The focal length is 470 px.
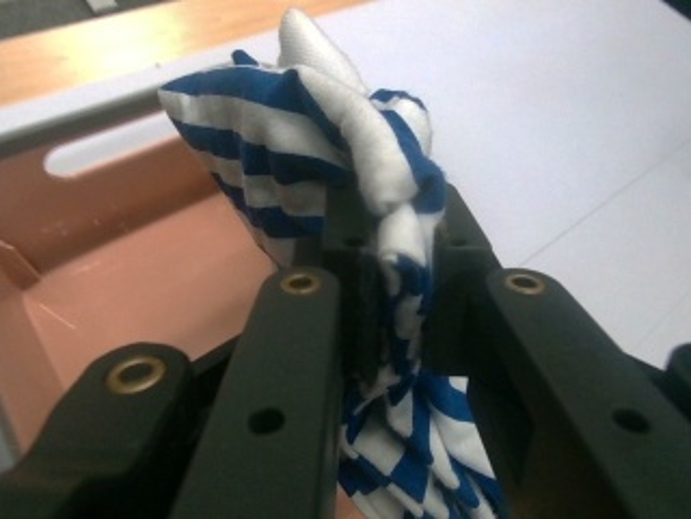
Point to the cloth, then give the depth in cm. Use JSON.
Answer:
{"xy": [329, 152], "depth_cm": 11.0}

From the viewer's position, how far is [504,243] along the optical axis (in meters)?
0.346

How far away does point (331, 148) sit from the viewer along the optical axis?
0.361 ft

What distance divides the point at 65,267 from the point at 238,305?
10.5cm

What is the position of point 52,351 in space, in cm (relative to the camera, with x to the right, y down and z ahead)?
(-16.0, 5.0, 25.7)

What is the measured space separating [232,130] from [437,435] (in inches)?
3.77

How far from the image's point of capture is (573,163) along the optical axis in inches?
15.80

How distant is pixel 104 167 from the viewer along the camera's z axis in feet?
0.869

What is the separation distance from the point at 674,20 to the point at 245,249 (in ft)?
1.979

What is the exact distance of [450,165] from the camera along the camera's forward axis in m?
0.377

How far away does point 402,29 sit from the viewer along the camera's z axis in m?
0.457

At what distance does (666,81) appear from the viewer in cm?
49.1

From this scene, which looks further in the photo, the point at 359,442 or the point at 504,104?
the point at 504,104

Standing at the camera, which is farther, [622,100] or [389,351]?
[622,100]

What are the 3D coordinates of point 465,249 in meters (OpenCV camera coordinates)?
(0.022, -0.002, 0.085)

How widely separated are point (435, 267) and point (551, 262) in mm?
290

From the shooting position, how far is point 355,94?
10.5 centimetres

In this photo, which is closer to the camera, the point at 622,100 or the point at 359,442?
the point at 359,442
